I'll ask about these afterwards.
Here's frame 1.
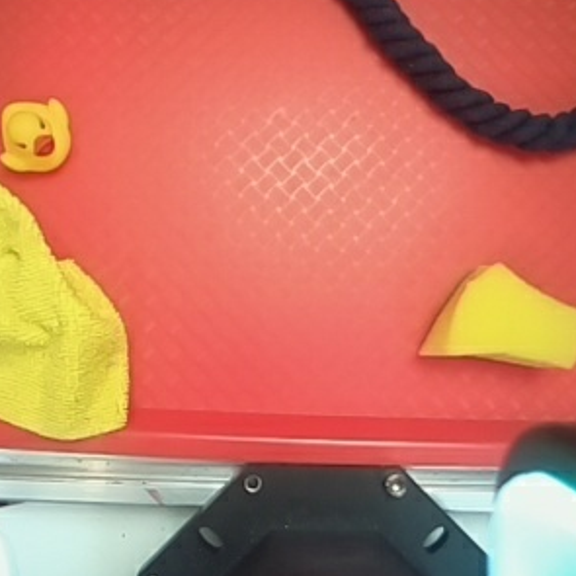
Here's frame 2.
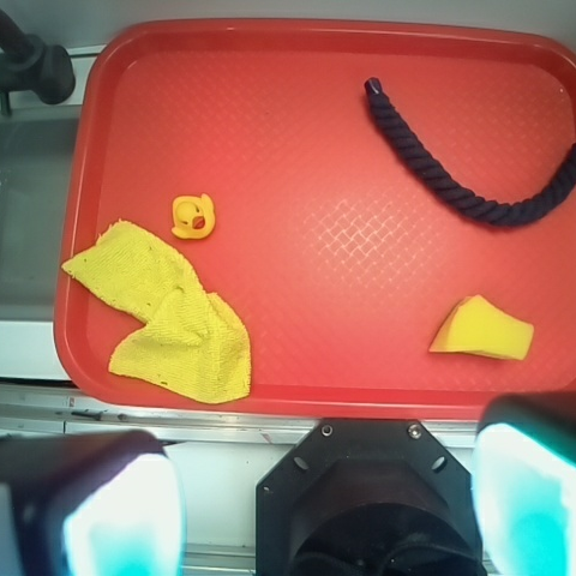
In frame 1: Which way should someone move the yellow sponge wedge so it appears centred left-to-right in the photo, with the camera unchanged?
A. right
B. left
B.
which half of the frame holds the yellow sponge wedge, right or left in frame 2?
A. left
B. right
B.
